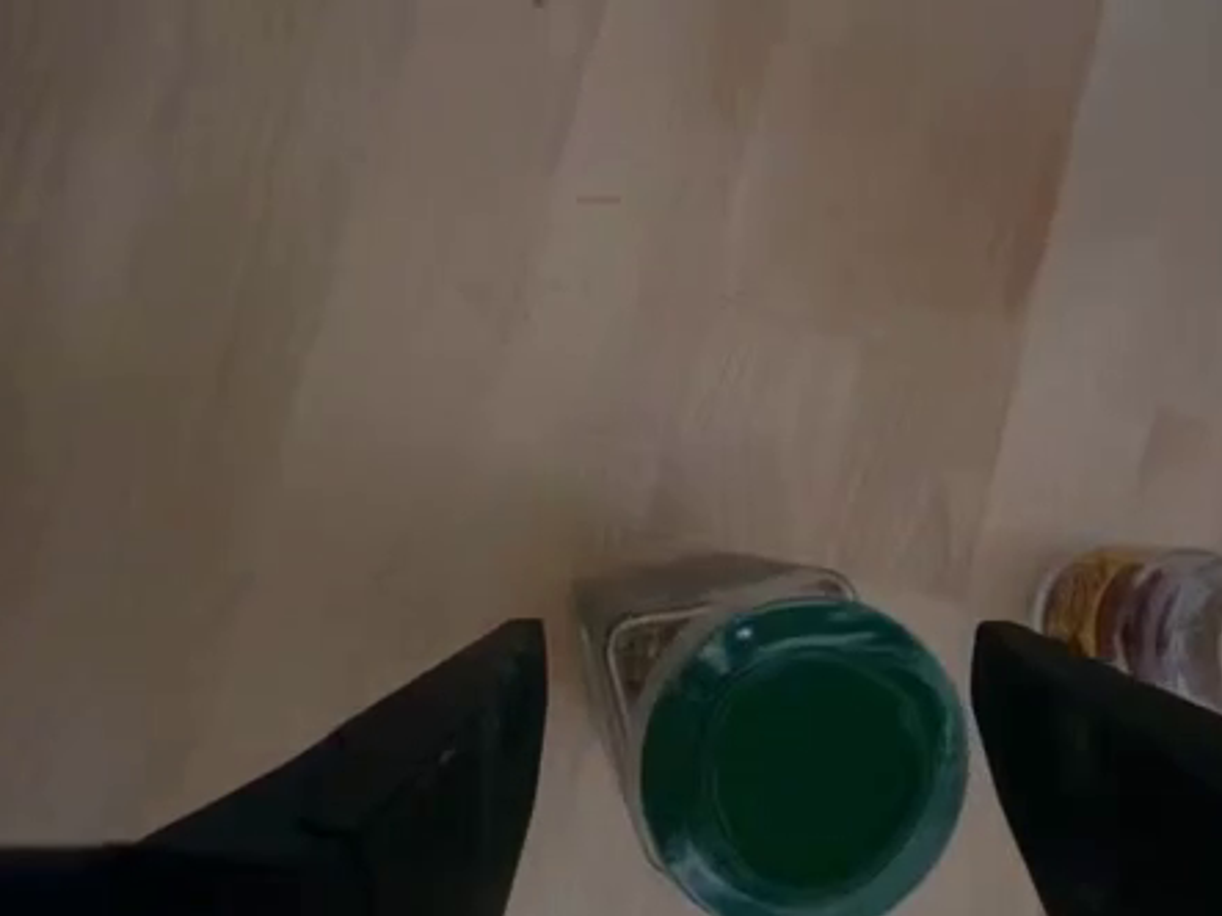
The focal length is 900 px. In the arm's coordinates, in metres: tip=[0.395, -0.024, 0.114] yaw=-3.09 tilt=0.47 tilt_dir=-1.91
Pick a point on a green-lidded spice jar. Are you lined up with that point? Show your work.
Green-lidded spice jar: at (801, 760)
Going straight down, the gripper lands at: (764, 662)
Offset right in the picture ≈ 0.003 m
Offset up in the picture ≈ -0.011 m
Picture right, in the arm's axes = (cos(yaw), sin(yaw)) = (cos(-3.09), sin(-3.09)) = (-0.999, -0.052)
Picture up, in the arm's axes = (-sin(yaw), cos(yaw)) = (0.052, -0.999)
Move = offset right * picture right + offset up * picture up = 0.003 * (-0.999, -0.052) + (-0.011) * (0.052, -0.999) = (-0.004, 0.011) m
Target = tip + move = (0.395, -0.024) + (-0.004, 0.011) = (0.391, -0.013) m
Distance to move = sqrt((-0.004)^2 + 0.011^2) = 0.012 m
Lined up (within 0.02 m)? 0.012 < 0.02, so yes
